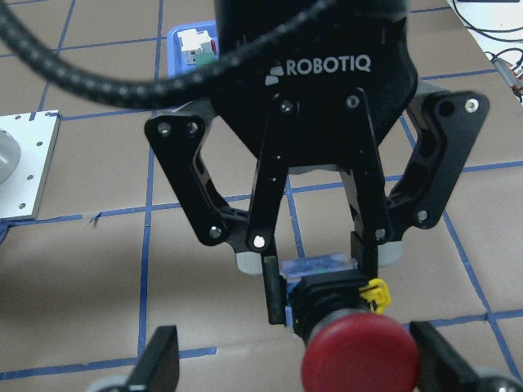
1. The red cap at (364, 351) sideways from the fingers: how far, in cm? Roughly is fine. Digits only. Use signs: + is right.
3
